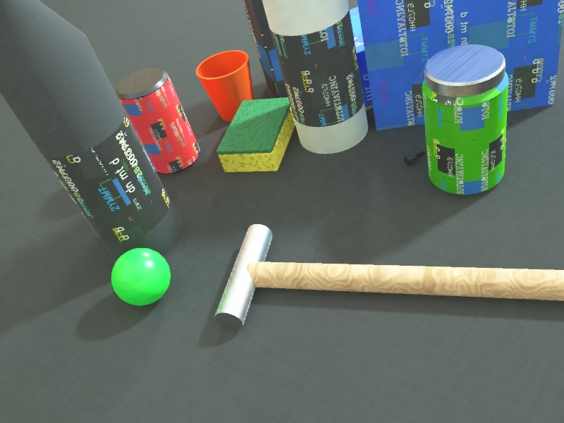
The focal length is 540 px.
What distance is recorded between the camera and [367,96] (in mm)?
701

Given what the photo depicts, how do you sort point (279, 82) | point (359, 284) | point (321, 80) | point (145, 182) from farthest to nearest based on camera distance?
point (279, 82) > point (321, 80) > point (145, 182) > point (359, 284)

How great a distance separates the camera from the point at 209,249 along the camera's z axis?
1.913 ft

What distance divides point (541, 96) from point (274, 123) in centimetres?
31.0

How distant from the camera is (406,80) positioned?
0.614m

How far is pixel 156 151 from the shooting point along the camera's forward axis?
67.5 cm

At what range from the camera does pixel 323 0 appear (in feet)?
1.747

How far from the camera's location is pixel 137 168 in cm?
53.4

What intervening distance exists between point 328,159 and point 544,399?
352 millimetres

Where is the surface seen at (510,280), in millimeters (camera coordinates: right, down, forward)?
(184, 56, 437)

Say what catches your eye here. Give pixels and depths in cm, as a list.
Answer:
- ball (140, 276): 51.0 cm
- can (158, 120): 64.6 cm
- hammer (372, 279): 47.3 cm
- jar (465, 118): 48.1 cm

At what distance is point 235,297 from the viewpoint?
1.615ft

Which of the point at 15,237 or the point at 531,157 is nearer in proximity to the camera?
the point at 531,157

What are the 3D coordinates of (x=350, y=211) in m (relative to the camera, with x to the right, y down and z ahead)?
(0.073, 0.000, 0.574)

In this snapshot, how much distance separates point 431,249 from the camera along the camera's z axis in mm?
510

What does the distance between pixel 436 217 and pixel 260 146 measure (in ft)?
0.725

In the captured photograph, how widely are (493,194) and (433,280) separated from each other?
0.467 ft

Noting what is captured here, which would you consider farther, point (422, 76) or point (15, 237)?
point (15, 237)
